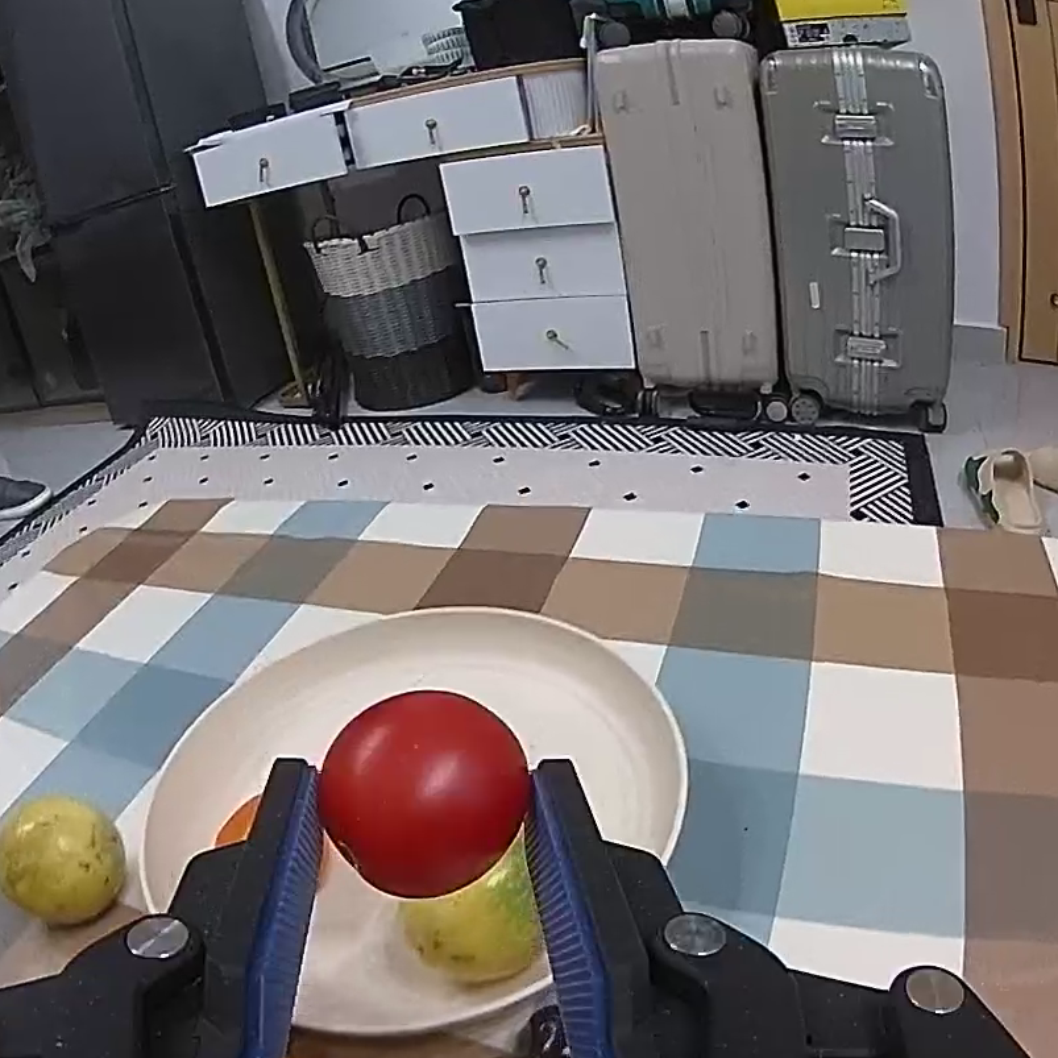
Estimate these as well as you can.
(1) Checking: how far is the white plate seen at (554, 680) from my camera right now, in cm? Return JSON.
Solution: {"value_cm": 33.0}
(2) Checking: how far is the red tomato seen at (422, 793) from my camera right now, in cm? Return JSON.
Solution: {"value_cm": 11.0}
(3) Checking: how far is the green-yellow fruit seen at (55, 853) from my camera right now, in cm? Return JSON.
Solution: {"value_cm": 25.9}
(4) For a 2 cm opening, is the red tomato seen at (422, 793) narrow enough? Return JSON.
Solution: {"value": false}
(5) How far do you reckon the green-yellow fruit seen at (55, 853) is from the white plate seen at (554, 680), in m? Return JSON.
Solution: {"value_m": 0.207}
